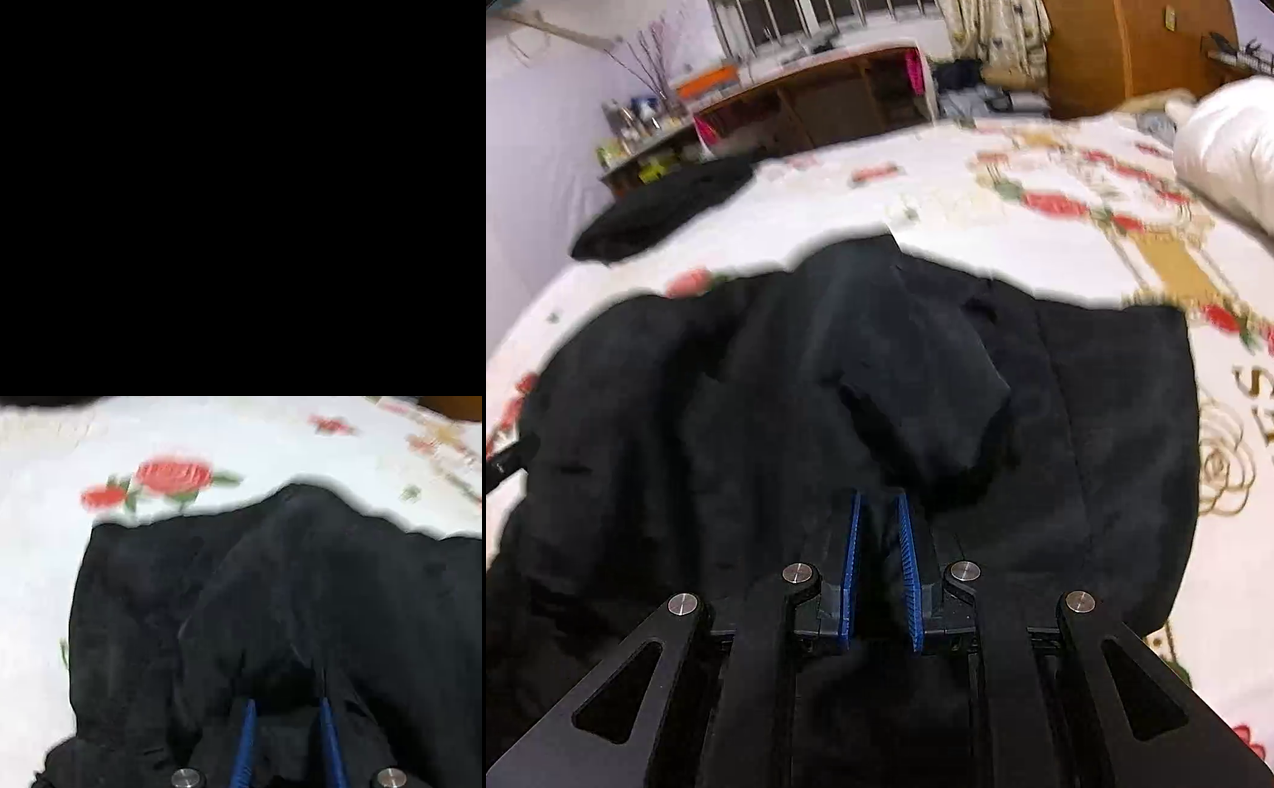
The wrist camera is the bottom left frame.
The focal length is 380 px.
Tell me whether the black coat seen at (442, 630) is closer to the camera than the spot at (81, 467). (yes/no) yes
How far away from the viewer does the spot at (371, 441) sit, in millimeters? 621 millimeters
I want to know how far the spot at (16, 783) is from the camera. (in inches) 5.7 inches
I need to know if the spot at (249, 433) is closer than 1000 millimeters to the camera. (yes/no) yes
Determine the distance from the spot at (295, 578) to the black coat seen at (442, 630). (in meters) 0.065 meters
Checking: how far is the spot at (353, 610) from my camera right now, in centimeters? 14.2 centimeters
